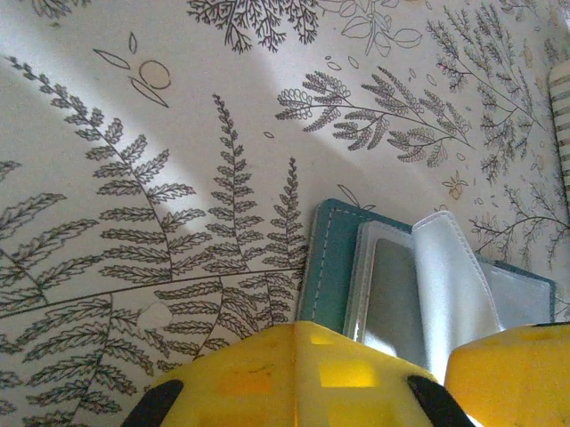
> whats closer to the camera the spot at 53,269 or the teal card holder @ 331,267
the spot at 53,269
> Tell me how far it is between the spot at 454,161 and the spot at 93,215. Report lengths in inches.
approximately 6 inches
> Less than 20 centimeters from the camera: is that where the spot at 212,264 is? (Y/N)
Y
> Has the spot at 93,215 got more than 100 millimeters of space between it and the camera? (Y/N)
N
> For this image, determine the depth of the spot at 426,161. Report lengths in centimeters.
approximately 14 centimeters
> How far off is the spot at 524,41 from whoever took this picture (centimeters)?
approximately 21 centimeters
